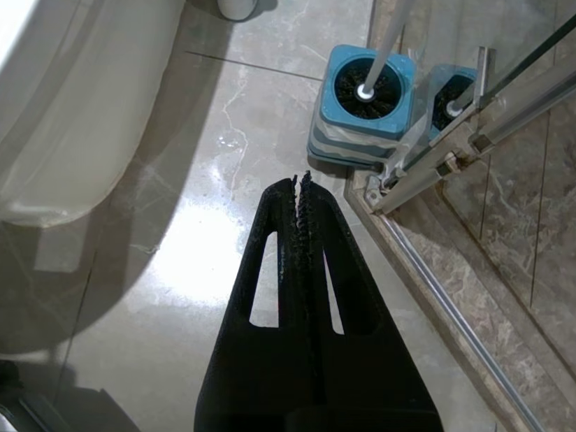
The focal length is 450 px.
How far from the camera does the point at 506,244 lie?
670mm

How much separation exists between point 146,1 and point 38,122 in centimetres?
29.5

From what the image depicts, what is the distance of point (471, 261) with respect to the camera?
64.0cm

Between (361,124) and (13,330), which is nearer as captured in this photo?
(361,124)

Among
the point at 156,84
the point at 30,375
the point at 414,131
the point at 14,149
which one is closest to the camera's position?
the point at 14,149

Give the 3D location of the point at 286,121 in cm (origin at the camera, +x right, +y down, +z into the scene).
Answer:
(-0.6, -14.4, 69.8)

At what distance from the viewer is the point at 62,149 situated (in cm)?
49.6

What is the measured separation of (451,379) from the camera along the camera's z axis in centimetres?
64.7

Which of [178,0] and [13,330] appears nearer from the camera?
[13,330]

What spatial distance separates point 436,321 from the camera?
64.1 cm

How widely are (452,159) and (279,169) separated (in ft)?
1.034

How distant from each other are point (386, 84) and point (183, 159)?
30.9 centimetres

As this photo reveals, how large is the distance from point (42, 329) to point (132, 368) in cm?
13.7

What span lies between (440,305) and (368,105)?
0.934 feet

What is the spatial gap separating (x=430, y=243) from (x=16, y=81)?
1.724 feet

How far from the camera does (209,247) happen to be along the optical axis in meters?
0.649

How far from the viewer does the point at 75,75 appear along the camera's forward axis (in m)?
0.402

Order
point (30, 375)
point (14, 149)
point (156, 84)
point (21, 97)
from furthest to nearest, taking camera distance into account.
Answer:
point (156, 84)
point (30, 375)
point (14, 149)
point (21, 97)

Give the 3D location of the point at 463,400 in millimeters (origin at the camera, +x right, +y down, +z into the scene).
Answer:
(241, 256, 643)

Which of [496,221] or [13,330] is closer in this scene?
[13,330]

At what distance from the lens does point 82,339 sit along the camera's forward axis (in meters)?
0.602

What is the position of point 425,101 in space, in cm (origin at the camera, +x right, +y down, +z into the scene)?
(14.3, -12.0, 49.0)

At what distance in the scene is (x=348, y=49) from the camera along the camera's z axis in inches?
21.30
